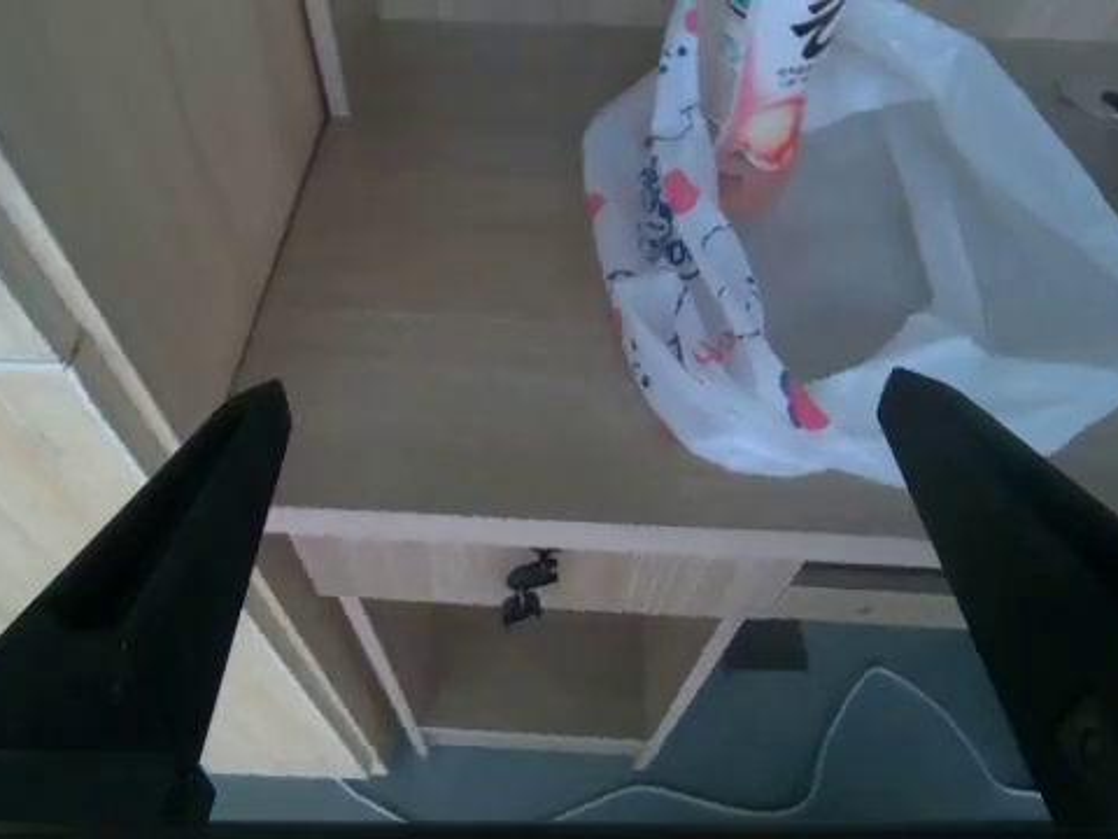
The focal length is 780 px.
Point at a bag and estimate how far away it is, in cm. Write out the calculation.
Location: (942, 259)
Endpoints: (642, 389), (1033, 106)
Size in the image = √((1033 - 642)² + (389 - 106)²) = 483 px
Physical size ≈ 26.3 cm
Distance from the camera = focal length · physical size / size in the image = 780 · 26.3 / 483 = 42.5 cm
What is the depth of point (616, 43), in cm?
58.5
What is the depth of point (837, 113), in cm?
49.0
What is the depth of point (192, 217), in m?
0.358
